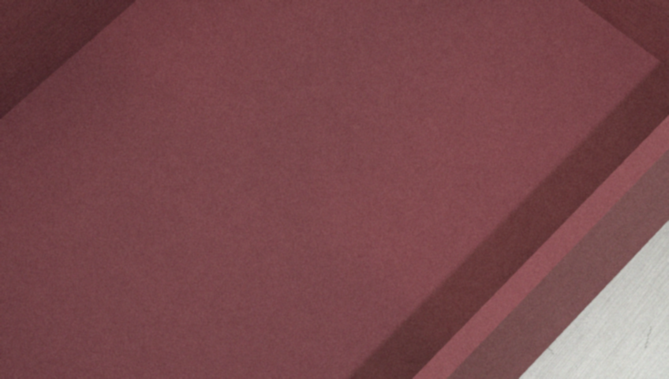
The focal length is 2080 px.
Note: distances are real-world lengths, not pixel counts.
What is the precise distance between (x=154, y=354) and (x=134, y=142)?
0.071m

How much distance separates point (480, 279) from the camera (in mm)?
615

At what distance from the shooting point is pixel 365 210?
2.050 feet

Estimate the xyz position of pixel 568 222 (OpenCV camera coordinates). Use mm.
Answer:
(62, 9, 551)

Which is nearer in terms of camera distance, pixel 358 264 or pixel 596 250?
pixel 596 250

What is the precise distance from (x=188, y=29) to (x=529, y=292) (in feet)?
0.547

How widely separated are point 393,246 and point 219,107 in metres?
0.071

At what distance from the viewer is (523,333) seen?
0.568 m

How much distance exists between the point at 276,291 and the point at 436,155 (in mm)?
67

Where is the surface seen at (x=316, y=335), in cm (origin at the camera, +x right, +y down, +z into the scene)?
(-0.5, 4.3, 60.6)

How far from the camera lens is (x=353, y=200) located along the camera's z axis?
626 millimetres

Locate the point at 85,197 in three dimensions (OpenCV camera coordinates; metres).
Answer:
(-0.075, 0.002, 0.626)

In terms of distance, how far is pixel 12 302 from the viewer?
0.610 metres

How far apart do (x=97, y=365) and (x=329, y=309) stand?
0.069 m

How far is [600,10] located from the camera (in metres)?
0.655

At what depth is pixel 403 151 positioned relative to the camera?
0.634 meters

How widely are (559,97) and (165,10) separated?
127 millimetres

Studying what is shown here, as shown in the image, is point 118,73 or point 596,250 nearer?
point 596,250

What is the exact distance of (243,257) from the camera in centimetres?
61.7

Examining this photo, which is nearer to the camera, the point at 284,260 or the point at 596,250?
the point at 596,250

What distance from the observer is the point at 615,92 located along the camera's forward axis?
2.115 feet
